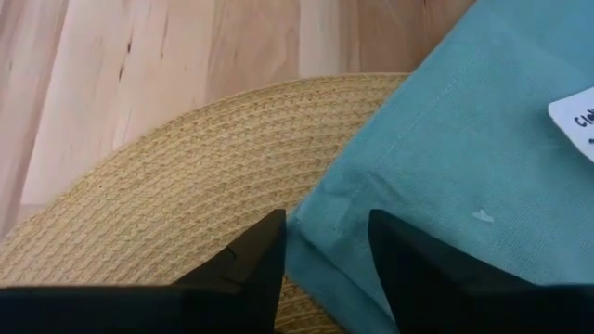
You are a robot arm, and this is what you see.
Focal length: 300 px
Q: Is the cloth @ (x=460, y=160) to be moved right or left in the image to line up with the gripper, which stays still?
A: left
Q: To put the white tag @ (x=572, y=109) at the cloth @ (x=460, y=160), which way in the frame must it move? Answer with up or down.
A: down
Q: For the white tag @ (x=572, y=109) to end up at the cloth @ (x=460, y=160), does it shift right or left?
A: left
